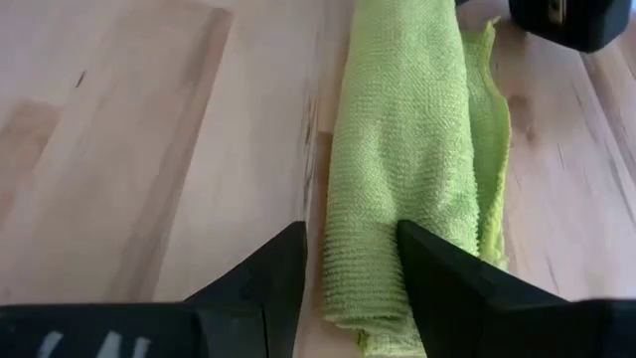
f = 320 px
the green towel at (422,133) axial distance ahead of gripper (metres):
0.017
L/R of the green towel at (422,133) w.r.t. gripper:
right
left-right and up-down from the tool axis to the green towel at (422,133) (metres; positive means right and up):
0.025, 0.031
